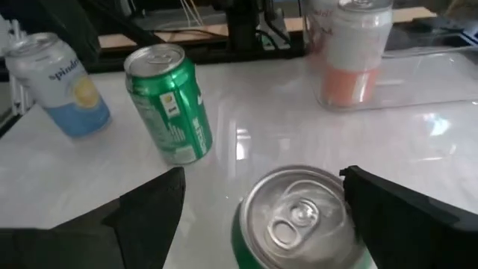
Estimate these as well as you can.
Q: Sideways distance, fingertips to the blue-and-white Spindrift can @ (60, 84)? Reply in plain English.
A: Compared with the fingertips, the blue-and-white Spindrift can @ (60, 84) sits off to the side by 23.1 centimeters to the left.
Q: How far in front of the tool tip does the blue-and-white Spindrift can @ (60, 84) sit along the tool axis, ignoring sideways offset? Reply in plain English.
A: The forward offset of the blue-and-white Spindrift can @ (60, 84) from the gripper's fingertips along the gripper's pointing direction is 19.4 centimeters.
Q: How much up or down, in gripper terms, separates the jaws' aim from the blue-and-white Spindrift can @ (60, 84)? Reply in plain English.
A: In the gripper's own frame, the blue-and-white Spindrift can @ (60, 84)'s up/down displacement from the approach line is 1.2 centimeters up.
